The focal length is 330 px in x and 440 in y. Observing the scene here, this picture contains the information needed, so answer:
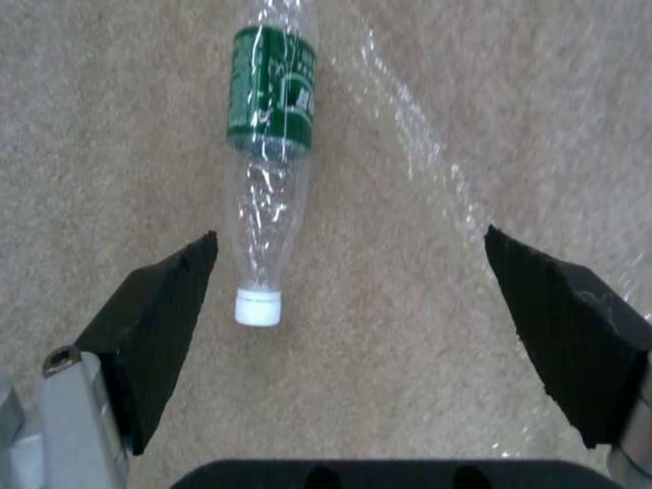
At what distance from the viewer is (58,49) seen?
262mm

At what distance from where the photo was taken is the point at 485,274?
0.954ft

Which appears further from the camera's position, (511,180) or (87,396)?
(511,180)

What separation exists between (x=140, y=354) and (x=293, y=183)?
166mm

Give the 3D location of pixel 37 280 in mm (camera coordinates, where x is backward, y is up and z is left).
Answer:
(-252, -20, 221)

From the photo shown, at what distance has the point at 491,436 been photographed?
28.5 centimetres

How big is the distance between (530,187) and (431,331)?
0.446 ft

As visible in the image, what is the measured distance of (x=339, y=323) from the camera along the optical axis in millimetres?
274

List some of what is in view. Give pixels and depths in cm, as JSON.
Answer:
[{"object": "green-labelled bottle", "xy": [272, 96], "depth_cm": 21.8}]

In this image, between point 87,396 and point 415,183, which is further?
point 415,183

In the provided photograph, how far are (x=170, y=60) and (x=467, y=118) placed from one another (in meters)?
0.257

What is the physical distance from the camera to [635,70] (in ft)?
1.038

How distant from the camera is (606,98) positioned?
1.023ft

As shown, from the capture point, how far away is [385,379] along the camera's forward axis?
277 mm

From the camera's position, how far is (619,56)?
0.315m

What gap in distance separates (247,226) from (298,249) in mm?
58

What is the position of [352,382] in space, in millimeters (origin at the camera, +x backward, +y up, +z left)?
(-274, -85, -22)

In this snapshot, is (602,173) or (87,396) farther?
(602,173)
